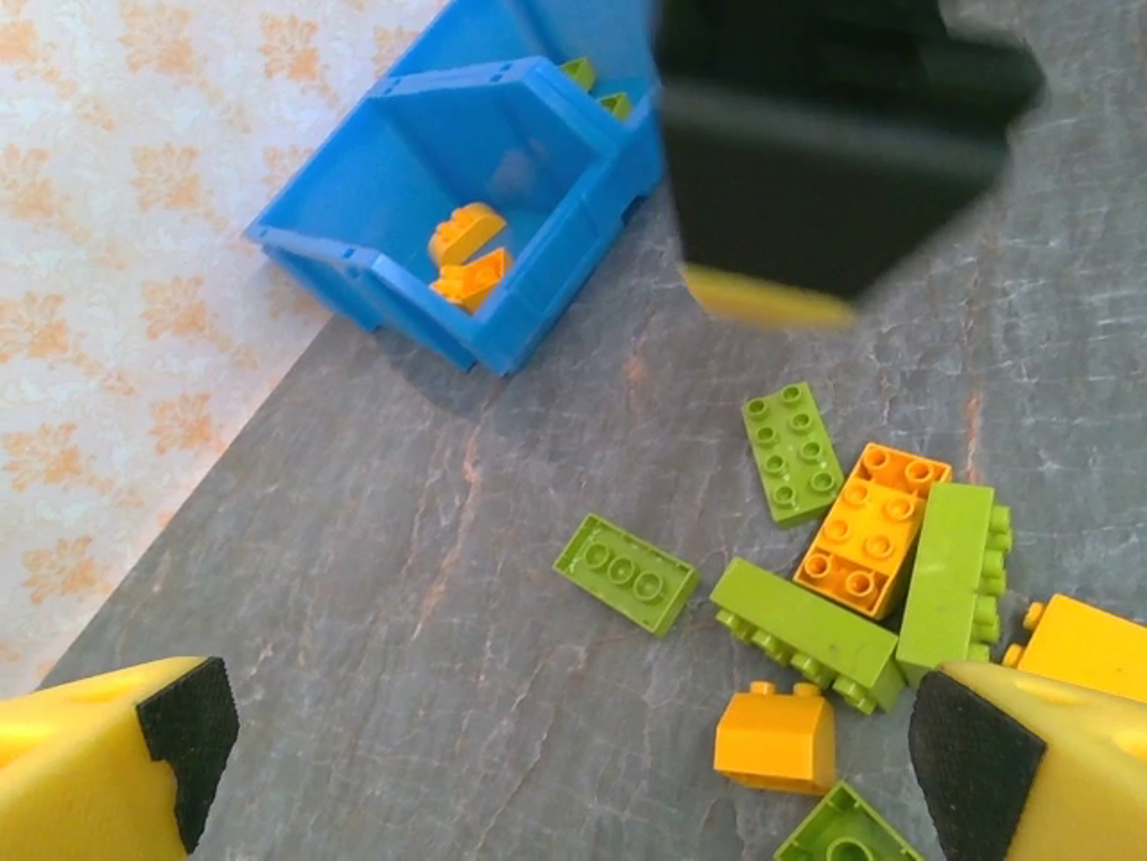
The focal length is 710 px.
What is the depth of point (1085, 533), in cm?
23.8
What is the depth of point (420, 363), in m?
0.505
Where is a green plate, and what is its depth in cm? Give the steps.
Location: (626, 573)
Edges: (606, 605), (646, 542)
Apparent size = √((646 − 606)² + (605 − 542)²) = 75 px
Physical size ≈ 3.3 cm
Distance = focal length × physical size / apparent size = 710 × 3.3 / 75 = 31.2 cm
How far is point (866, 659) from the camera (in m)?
0.222
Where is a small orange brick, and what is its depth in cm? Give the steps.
Location: (776, 738)
Edges: (716, 735), (836, 741)
Apparent size = √((836 − 716)² + (741 − 735)²) = 120 px
Physical size ≈ 4.1 cm
Distance = focal length × physical size / apparent size = 710 × 4.1 / 120 = 24.3 cm
